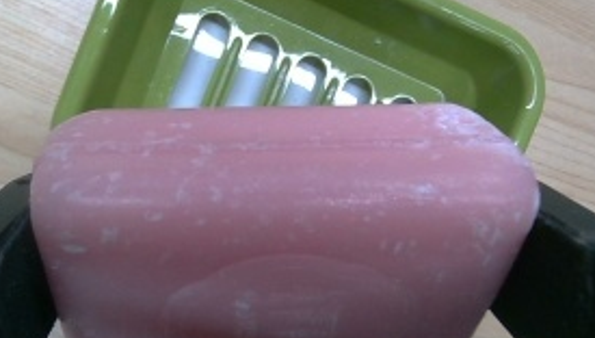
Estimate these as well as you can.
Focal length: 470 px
Operator: Depth of the spot at (371,133) from the viewer?
a. 4.7 cm
b. 6.6 cm
Robot: b. 6.6 cm
Operator: Depth of the spot at (180,334) from the viewer?
a. 7.1 cm
b. 3.6 cm
Robot: a. 7.1 cm
Operator: Depth of the spot at (314,16) from the viewer?
a. 7.4 cm
b. 14.9 cm
Robot: b. 14.9 cm
